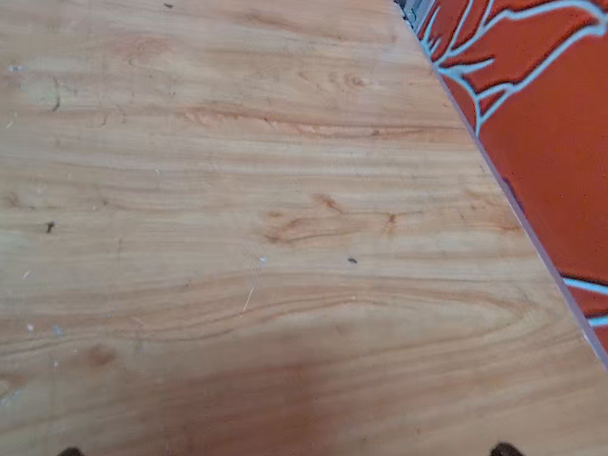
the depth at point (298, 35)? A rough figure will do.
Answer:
Estimated at 34 cm.
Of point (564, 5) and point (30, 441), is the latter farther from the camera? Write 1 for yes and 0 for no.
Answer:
0
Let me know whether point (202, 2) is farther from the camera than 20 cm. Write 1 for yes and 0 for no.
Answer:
1
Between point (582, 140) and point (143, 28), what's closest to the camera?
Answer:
I'd say point (143, 28).
